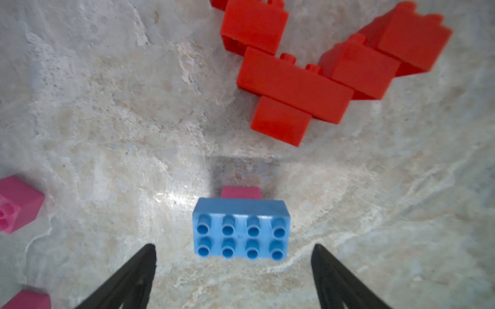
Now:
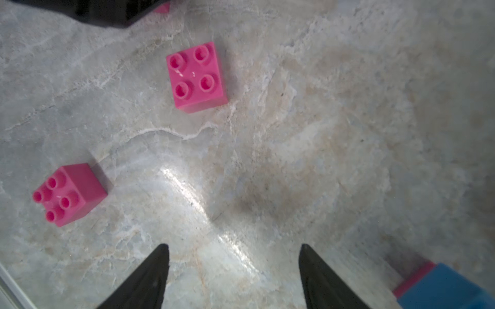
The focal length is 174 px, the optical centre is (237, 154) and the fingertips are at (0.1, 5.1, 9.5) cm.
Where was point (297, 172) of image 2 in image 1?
[116, 200]
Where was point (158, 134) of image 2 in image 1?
[34, 244]
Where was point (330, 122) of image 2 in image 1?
[102, 158]
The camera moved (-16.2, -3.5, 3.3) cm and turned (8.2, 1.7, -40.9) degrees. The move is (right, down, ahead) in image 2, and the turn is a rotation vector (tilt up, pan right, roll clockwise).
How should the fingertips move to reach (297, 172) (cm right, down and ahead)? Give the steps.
Match in image 1: (116, 200)
Lens distortion: small
Without the rotation = (116, 200) rotated by (-8.2, -1.7, 40.9) degrees = (98, 129)
Disparity in x = 98 − 297 = -199 px
Pixels from centre = 98 − 237 = -139 px
Depth = (focal length × move right − pixels from centre × move ahead) ÷ disparity = (174 × (-16.2) − (-139) × 3.3) ÷ (-199) = (-2818.8 − (-458.7)) ÷ (-199) = -2360.1 ÷ (-199) = 11.9 cm
Right of the camera = (x − centre x) × depth ÷ focal length = (297 − 237) × 11.9 ÷ 174 = 4.1 cm
Down from the camera = (y − centre y) × depth ÷ focal length = (172 − 154) × 11.9 ÷ 174 = 1.2 cm
Offset = (right, down, depth) − fingertips = (4.1, 1.2, 11.9) − (0.1, 5.1, 9.5) = (4.0, -3.9, 2.4) cm
If I closed now, would that point be between the fingertips? no
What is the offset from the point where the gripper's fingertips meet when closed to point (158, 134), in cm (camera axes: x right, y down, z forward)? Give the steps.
Match in image 1: (34, 244)
Lens distortion: small
Without the rotation = (34, 244) rotated by (-8.2, -1.7, 40.9) degrees = (-2, 107)
Disparity in x = -2 − 158 = -160 px
Pixels from centre = -2 − 237 = -239 px
Depth = (focal length × move right − pixels from centre × move ahead) ÷ disparity = (174 × (-16.2) − (-239) × 3.3) ÷ (-160) = (-2818.8 − (-788.7)) ÷ (-160) = -2030.1 ÷ (-160) = 12.7 cm
Right of the camera = (x − centre x) × depth ÷ focal length = (158 − 237) × 12.7 ÷ 174 = -5.8 cm
Down from the camera = (y − centre y) × depth ÷ focal length = (134 − 154) × 12.7 ÷ 174 = -1.5 cm
Offset = (right, down, depth) − fingertips = (-5.8, -1.5, 12.7) − (0.1, 5.1, 9.5) = (-5.9, -6.6, 3.2) cm
If I closed now, would that point be between the fingertips? no
